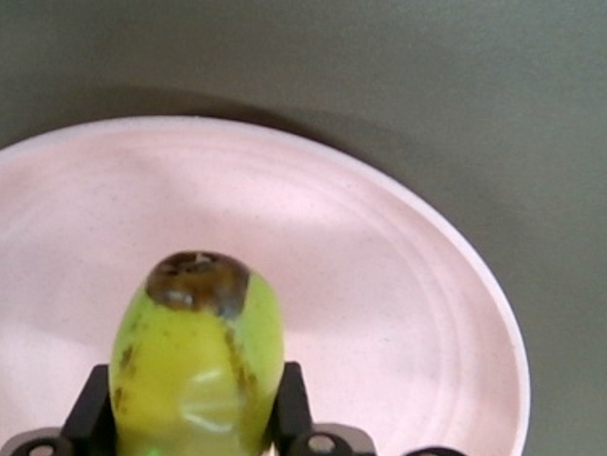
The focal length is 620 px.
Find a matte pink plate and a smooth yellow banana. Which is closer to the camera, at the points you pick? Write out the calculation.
Matte pink plate: at (394, 264), depth: about 17.2 cm
Smooth yellow banana: at (195, 386), depth: about 12.2 cm
Compare the depths: 12.2 < 17.2
Closer: smooth yellow banana
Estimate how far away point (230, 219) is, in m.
0.17
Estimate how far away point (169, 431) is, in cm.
12.4
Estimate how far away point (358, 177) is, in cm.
15.3
